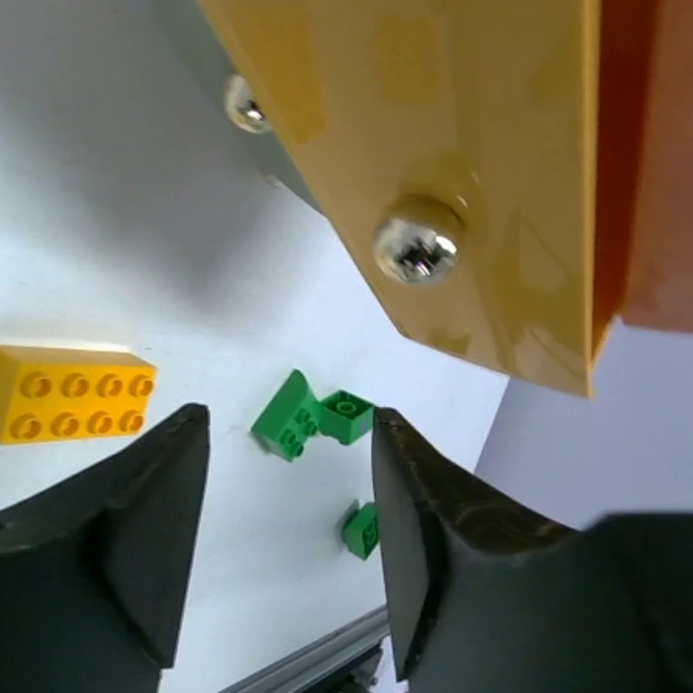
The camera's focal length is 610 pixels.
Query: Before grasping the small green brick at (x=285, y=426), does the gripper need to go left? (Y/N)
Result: Y
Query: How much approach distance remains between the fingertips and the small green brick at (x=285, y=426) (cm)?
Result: 11 cm ahead.
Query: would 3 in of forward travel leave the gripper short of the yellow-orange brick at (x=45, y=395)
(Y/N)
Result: N
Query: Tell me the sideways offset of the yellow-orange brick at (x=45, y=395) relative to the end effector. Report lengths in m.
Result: Close to 0.09 m to the left.
